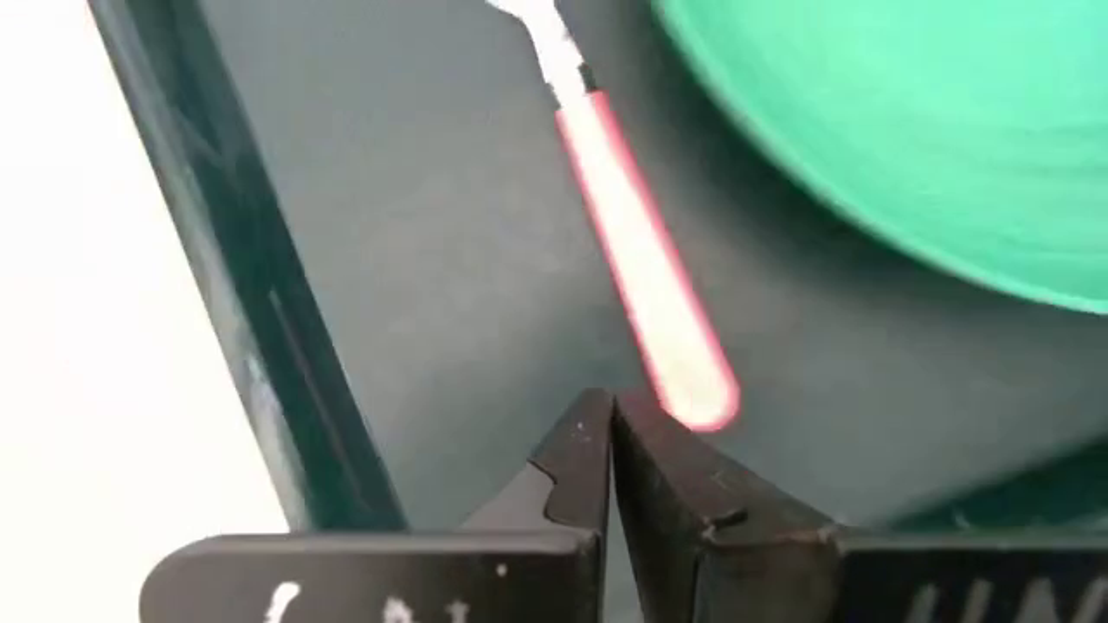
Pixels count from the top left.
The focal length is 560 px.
Input: Tell me how wide the pink handle at 695,381 is. (Unit: cm)
Output: 1.9 centimetres
Input: Need depth of the pink handle at 695,381 from the camera. (Unit: cm)
Output: 15.6 centimetres
Input: What's the end-to-end length of the pink handle at 695,381? (Unit: cm)
Output: 10.1 centimetres
